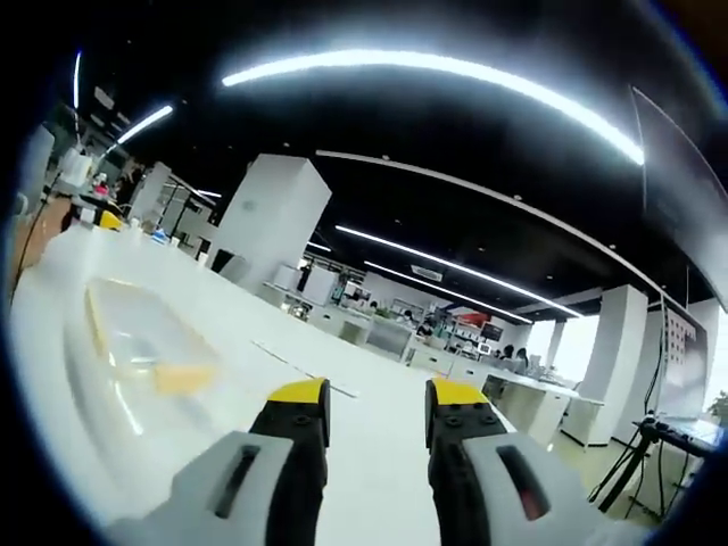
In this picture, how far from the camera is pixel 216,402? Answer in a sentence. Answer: From the viewpoint of this photo, pixel 216,402 is 21.8 centimeters away.
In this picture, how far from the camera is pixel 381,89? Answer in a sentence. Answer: From the viewpoint of this photo, pixel 381,89 is 175.3 centimeters away.
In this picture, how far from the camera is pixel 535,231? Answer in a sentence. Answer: From the viewpoint of this photo, pixel 535,231 is 279.9 centimeters away.
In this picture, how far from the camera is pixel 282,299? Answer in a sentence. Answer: From the viewpoint of this photo, pixel 282,299 is 341.0 centimeters away.
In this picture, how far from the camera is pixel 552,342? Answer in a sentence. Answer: From the viewpoint of this photo, pixel 552,342 is 423.8 centimeters away.
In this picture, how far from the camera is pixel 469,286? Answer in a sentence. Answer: From the viewpoint of this photo, pixel 469,286 is 468.9 centimeters away.
